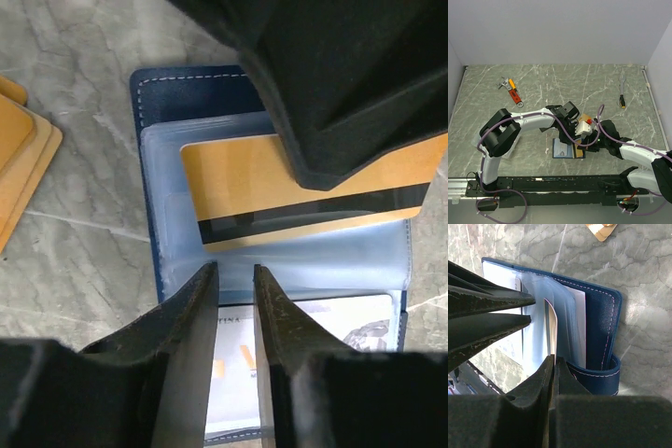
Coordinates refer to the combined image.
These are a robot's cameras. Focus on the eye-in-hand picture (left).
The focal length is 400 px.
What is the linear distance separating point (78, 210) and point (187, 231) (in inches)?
1.60

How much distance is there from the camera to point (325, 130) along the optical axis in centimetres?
9.6

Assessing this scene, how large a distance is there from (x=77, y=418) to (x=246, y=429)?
15.4 centimetres

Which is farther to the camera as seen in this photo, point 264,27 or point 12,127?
point 12,127

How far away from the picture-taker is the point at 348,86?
0.274ft

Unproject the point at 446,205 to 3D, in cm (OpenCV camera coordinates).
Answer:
(9.2, -0.8, 16.1)

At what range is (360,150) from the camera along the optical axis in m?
0.107

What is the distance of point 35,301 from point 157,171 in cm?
7.2

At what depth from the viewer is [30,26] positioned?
5.15 inches

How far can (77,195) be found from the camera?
0.148 metres

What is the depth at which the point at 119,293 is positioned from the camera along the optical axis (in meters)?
0.160

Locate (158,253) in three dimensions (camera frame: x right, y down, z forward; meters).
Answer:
(-0.024, 0.011, 0.151)

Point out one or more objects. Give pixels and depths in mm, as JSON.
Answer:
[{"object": "white card", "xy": [353, 327], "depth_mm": 162}]

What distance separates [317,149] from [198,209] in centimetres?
4.7

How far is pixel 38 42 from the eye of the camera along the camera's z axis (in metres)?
0.132

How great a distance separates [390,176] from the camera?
13.4cm

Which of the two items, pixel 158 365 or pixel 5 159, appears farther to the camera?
pixel 5 159
